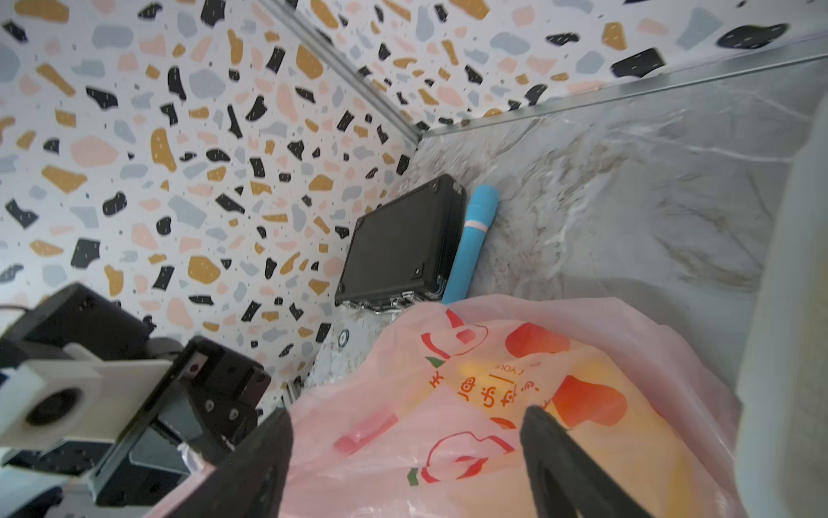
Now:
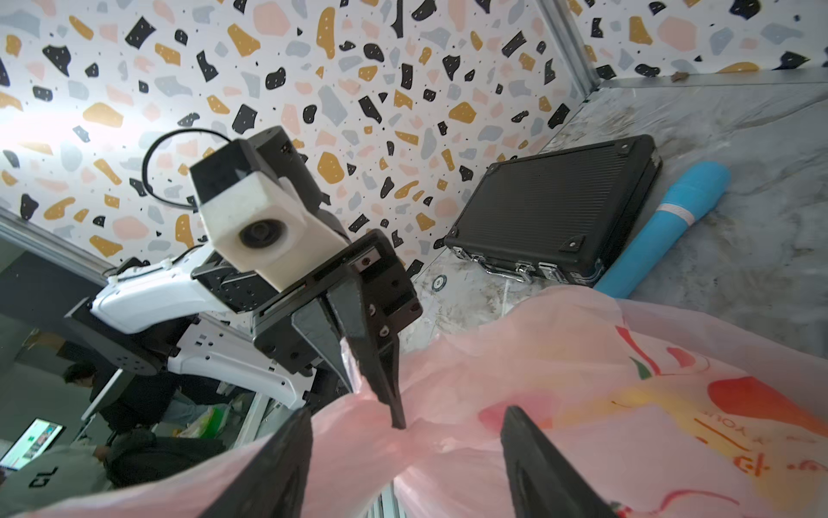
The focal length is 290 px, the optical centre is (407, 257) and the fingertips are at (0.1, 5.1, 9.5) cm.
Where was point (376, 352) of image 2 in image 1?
[214, 437]
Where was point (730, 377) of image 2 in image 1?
[512, 331]
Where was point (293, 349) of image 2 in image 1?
[148, 483]
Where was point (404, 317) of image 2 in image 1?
[254, 392]
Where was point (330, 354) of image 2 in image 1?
[176, 464]
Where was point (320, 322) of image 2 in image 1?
[158, 443]
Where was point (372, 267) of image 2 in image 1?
[204, 368]
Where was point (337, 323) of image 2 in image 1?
[175, 435]
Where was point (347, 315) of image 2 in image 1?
[183, 423]
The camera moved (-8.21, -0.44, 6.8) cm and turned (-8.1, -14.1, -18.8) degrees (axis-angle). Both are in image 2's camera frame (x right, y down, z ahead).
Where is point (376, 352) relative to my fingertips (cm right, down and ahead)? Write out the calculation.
Match in image 1: (214, 437)
Lens distortion: small
Corrected for the turn = (214, 437) rotated by (8.1, 14.1, 18.8) degrees = (279, 319)
Parallax in x = 279 - 376 = -97 px
Pixels from centre = 279 - 407 = -128 px
Depth = (focal length * move right - pixels from centre * move ahead) / parallax = (290 * (-8.21) - (-128) * 6.8) / (-97) = (-2380.9 - (-870.4)) / (-97) = -1510.5 / (-97) = 15.6 cm
Right of the camera ~ -1.7 cm
Down from the camera ~ 4.7 cm
From the fingertips = (right, down, depth) - fingertips = (-1.7, 4.7, 15.6) - (0.1, 5.1, 9.5) = (-1.8, -0.4, 6.1) cm
Between the fingers? no
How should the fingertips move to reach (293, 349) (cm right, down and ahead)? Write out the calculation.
Match in image 1: (148, 483)
Lens distortion: small
Corrected for the turn = (148, 483) rotated by (8.1, 14.1, 18.8) degrees = (229, 332)
Parallax in x = 229 - 293 = -64 px
Pixels from centre = 229 - 407 = -178 px
Depth = (focal length * move right - pixels from centre * move ahead) / parallax = (290 * (-8.21) - (-178) * 6.8) / (-64) = (-2380.9 - (-1210.4)) / (-64) = -1170.5 / (-64) = 18.3 cm
Right of the camera ~ -7.2 cm
Down from the camera ~ 5.4 cm
From the fingertips = (right, down, depth) - fingertips = (-7.2, 5.4, 18.3) - (0.1, 5.1, 9.5) = (-7.3, 0.3, 8.8) cm
Between the fingers? no
